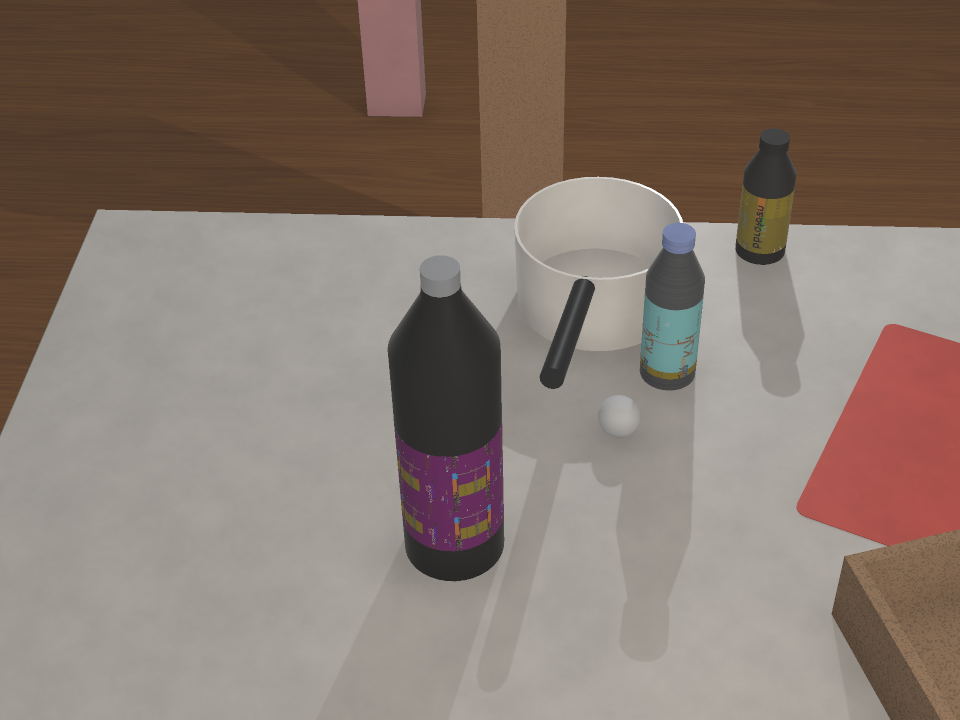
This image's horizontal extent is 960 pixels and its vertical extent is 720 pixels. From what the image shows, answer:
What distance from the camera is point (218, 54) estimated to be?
339.3 cm

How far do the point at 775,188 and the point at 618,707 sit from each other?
597 millimetres

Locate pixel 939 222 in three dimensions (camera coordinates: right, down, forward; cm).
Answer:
(89.6, -26.8, 286.3)

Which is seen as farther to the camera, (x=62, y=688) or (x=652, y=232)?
(x=652, y=232)

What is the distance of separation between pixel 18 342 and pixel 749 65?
170.1 cm

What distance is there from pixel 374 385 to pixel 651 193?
35.1 cm

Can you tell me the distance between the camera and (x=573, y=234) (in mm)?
1579

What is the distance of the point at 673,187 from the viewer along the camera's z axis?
2968mm

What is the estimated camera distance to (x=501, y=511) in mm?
1251

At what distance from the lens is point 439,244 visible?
1613 millimetres

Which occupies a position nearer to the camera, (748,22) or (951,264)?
(951,264)

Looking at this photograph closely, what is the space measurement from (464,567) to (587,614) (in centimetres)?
11.2

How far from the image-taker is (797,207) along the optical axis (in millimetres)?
2909

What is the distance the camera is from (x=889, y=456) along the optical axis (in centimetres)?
136.0

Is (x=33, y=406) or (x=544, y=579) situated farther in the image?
(x=33, y=406)

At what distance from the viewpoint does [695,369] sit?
1.440 m

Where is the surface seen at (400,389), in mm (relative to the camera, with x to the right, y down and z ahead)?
(-61, 23, 1133)

